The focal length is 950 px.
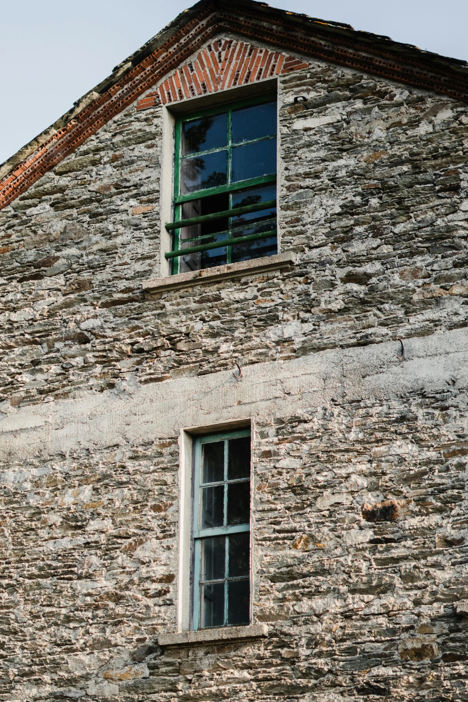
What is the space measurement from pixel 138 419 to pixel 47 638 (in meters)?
2.09

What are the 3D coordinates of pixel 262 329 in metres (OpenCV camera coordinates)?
(0.26, -0.20, 8.80)

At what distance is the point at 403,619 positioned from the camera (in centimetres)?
732

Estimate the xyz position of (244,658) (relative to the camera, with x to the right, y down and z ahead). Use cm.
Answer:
(8, 246, 761)

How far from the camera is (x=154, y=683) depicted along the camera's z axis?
307 inches

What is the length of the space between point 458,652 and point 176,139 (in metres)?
6.04

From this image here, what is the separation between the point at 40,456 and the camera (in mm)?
9133

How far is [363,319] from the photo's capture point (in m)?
8.48

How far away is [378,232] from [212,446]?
8.18 feet

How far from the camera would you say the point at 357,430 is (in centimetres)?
809

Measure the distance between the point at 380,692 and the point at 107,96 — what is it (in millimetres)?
6854

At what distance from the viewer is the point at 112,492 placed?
867 cm

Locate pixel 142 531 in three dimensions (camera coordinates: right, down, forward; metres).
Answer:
(-0.81, 1.59, 8.40)

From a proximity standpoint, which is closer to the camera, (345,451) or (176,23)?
(345,451)

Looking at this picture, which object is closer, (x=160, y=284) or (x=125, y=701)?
(x=125, y=701)

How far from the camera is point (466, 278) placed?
8.31m

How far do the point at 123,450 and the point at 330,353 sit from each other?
2.12m

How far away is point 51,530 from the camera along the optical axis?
8.73 metres

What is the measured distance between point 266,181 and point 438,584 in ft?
14.4

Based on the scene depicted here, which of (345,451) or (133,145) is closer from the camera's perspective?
(345,451)

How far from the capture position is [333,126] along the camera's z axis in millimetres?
9453
